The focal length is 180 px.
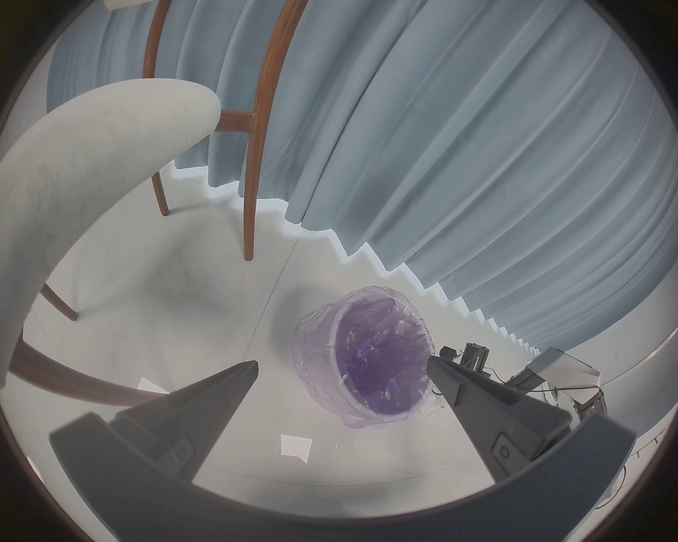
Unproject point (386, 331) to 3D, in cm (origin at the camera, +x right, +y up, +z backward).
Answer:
(10.7, -13.6, -39.6)

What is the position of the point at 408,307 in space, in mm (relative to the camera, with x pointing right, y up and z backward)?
(144, -74, -362)

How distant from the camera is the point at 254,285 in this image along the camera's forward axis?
0.485 metres

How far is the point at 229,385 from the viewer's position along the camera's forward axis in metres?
0.067

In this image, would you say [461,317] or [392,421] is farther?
[461,317]

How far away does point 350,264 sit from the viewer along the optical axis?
69.5 cm

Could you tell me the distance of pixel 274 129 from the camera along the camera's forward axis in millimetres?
414

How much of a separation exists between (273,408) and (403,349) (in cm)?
32.8

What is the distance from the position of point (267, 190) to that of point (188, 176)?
35.9 centimetres

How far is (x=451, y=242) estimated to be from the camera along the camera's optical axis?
2.067 feet

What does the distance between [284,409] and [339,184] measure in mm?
621

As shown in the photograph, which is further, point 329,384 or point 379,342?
point 379,342

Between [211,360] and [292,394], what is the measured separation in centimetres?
20.9

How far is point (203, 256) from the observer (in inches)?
17.82

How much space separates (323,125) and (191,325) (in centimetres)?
58.4

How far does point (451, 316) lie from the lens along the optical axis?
0.812 metres

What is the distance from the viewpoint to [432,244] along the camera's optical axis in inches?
27.10

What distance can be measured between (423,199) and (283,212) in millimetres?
511

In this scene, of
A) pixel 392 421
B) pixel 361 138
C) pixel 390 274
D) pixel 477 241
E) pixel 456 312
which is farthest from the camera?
pixel 456 312

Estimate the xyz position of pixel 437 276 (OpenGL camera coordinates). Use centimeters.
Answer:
(41.5, -2.2, -71.6)

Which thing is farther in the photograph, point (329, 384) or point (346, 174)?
point (346, 174)

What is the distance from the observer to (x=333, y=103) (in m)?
0.331

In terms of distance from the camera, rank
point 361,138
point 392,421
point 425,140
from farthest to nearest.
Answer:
point 361,138 → point 425,140 → point 392,421
